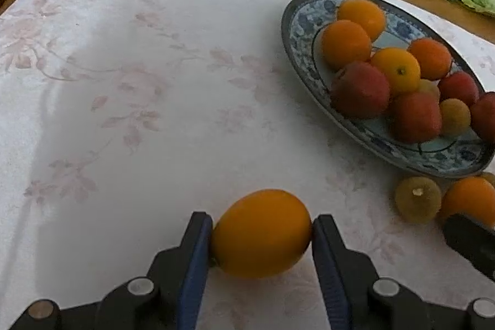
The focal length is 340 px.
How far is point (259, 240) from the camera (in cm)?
10.9
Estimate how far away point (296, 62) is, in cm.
18.5
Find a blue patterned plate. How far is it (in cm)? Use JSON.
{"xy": [446, 158], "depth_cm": 18.9}
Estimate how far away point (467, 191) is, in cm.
15.0
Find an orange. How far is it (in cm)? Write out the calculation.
Pixel: (262, 235)
Endpoints: (218, 264), (305, 206)
Size in the image = √((305 - 218)² + (264 - 206)²) = 105 px
Physical size ≈ 3.7 cm
Distance from the camera = focal length × physical size / size in the image = 340 × 3.7 / 105 = 12.0 cm
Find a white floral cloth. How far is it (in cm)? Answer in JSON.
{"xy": [133, 95], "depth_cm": 16.4}
